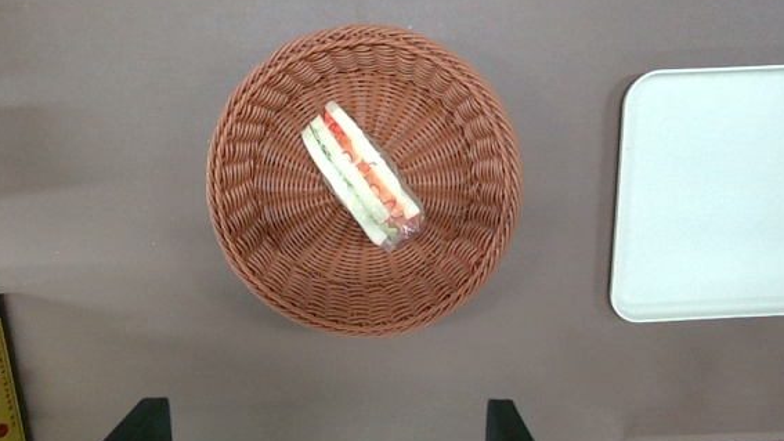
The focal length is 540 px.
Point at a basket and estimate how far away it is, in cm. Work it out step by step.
Location: (259, 244)
Edge pixels: (247, 283), (481, 78)
Size in the image = √((481 - 247)² + (283 - 78)²) = 311 px
True size ≈ 28.9 cm
Distance from the camera = focal length × true size / size in the image = 540 × 28.9 / 311 = 50.2 cm
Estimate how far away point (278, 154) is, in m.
0.530
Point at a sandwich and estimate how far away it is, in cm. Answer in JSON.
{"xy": [365, 174], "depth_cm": 45.4}
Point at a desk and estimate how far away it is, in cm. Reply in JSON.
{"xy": [93, 64], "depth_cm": 52.1}
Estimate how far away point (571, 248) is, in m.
0.572
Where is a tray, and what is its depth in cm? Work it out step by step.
Location: (715, 195)
Edge pixels: (710, 68), (710, 318)
Size in the image = 318 - 68 = 250 px
True size ≈ 26.7 cm
Distance from the camera = focal length × true size / size in the image = 540 × 26.7 / 250 = 57.7 cm
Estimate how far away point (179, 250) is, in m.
0.568
